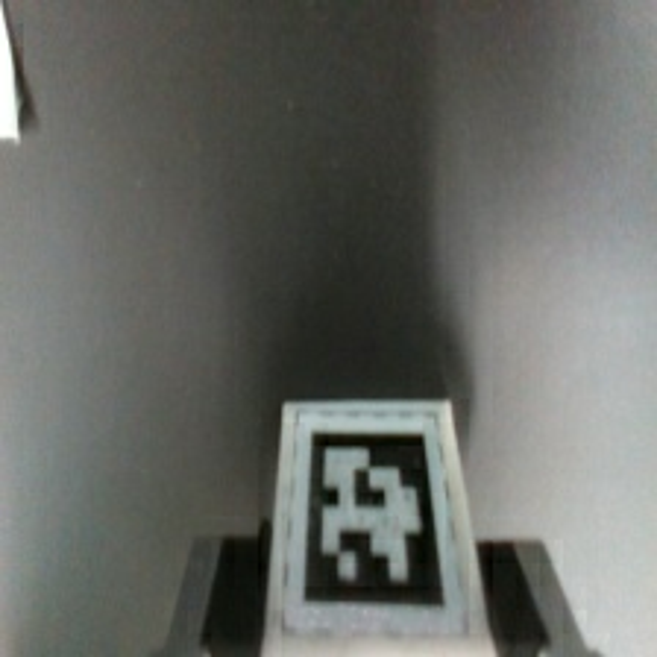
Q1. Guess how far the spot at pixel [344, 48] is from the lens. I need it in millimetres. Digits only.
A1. 64

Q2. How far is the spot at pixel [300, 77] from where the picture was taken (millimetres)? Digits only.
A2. 65

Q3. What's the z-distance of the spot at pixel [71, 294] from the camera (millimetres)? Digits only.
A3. 77

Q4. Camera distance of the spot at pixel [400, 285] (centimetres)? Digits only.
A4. 7.6

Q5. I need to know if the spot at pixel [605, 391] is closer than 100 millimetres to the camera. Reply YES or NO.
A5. YES

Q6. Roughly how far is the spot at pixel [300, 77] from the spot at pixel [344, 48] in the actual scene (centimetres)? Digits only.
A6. 0.7

